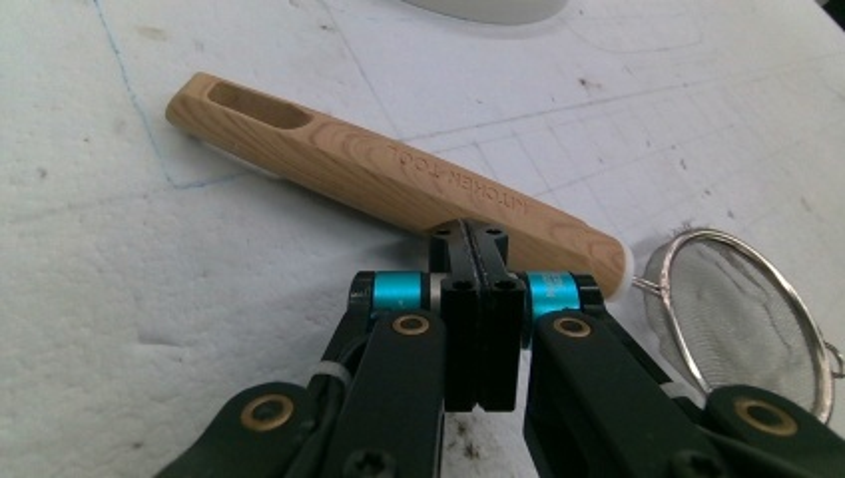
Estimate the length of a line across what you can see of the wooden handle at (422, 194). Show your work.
True size: about 11.8 cm
Opposite edges: (176, 93), (630, 279)
Size in pixels = sqrt((630 - 176)^2 + (279 - 93)^2) = 491 px
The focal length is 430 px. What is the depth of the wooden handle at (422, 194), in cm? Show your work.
Depth = focal length * true size / size in pixels = 430 * 11.8 / 491 = 10.3 cm
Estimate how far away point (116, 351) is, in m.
0.077
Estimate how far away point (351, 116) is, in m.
0.126
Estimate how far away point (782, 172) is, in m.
0.234
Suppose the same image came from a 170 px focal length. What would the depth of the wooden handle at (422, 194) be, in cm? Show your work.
Depth = focal length * true size / size in pixels = 170 * 11.8 / 491 = 4.1 cm
